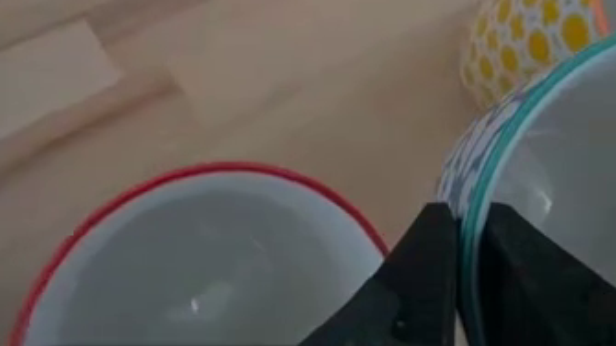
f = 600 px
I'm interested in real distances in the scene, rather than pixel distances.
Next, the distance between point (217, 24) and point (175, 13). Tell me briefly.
I get 2.6 centimeters.
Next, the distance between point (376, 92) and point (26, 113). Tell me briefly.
I get 21.2 centimeters.
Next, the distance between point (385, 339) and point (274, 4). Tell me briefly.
I get 36.5 centimeters.
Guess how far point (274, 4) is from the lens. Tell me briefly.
Looks like 40.1 centimeters.
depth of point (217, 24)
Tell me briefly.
Close to 39.2 centimeters.
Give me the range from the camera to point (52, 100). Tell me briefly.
Approximately 36.9 centimeters.
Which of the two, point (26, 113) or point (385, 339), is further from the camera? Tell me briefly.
The more distant is point (26, 113).
